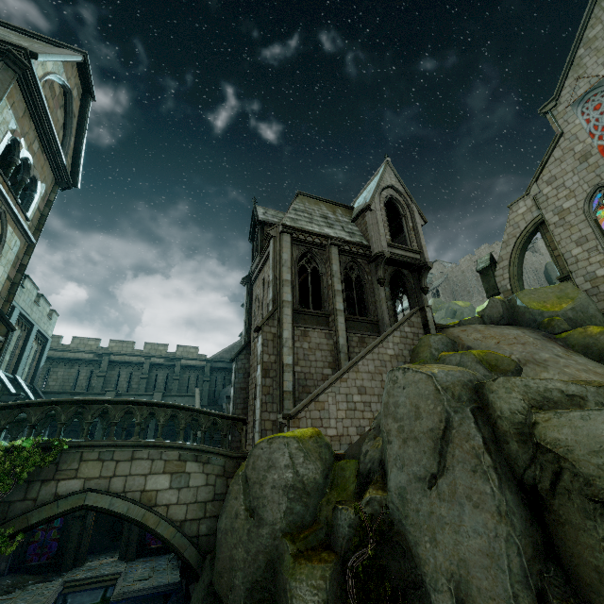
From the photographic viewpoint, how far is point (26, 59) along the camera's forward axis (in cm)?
1071

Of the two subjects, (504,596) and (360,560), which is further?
(360,560)

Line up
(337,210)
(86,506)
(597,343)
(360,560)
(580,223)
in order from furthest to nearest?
1. (337,210)
2. (580,223)
3. (597,343)
4. (86,506)
5. (360,560)

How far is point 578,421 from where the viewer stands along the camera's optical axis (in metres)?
4.83

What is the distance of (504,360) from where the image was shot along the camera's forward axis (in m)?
12.1

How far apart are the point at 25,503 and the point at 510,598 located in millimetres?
10896

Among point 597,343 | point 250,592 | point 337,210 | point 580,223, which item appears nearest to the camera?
point 250,592

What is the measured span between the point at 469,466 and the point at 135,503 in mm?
8785

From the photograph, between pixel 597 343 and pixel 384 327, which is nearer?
pixel 597 343

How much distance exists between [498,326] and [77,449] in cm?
1856

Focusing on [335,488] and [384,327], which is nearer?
[335,488]

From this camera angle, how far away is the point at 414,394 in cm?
716

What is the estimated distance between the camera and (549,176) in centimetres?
1936

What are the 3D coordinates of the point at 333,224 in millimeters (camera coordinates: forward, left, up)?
(22078, -2311, 5692)

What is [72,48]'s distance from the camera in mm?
14164

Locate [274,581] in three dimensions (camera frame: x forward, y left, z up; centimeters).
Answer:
(704, 65, -652)

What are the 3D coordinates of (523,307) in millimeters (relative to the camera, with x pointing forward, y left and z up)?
(16344, -11977, -281)

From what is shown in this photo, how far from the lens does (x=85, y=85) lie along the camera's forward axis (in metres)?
15.5

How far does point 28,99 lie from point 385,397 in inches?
662

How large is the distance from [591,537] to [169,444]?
984 centimetres

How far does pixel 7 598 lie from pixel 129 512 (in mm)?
15458

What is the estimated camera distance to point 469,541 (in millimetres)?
5340

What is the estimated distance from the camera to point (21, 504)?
7785 millimetres
